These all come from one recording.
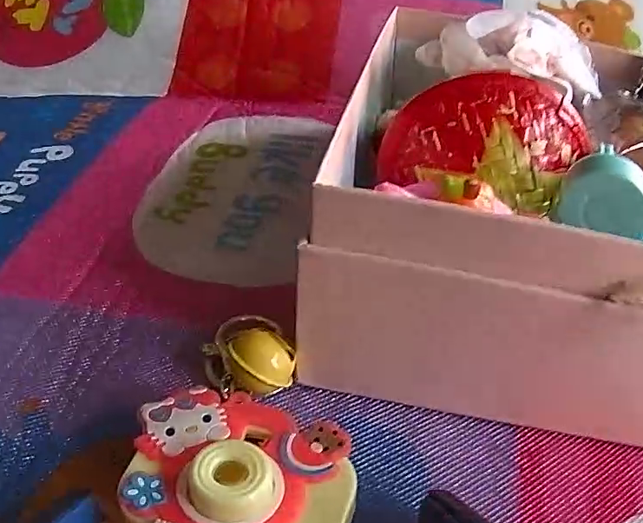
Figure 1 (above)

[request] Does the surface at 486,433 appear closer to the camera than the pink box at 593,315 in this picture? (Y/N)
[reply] N.
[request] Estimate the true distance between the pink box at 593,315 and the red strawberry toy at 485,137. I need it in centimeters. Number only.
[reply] 7.5
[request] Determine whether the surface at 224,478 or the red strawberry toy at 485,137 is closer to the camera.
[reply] surface at 224,478
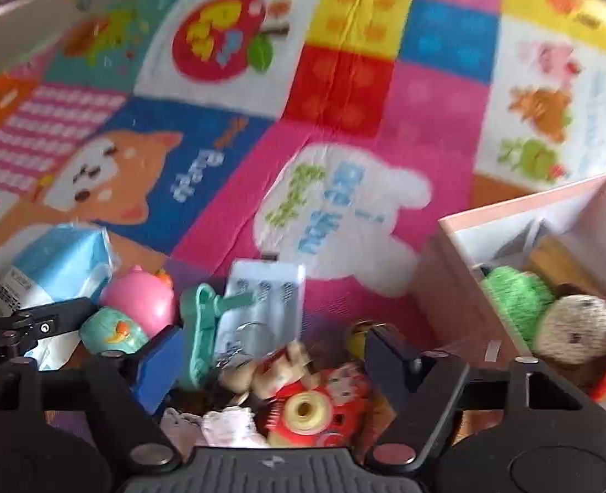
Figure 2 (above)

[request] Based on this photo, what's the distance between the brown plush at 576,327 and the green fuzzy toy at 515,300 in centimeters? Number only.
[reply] 4.2
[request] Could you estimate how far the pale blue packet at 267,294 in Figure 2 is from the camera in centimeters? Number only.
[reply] 25.6
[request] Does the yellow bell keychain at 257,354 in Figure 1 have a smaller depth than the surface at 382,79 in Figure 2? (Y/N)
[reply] Y.
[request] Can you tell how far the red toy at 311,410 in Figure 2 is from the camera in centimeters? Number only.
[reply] 19.7
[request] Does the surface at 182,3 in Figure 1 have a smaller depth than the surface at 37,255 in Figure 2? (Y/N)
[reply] N.
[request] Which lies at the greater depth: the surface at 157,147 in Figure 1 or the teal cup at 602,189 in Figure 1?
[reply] surface at 157,147 in Figure 1
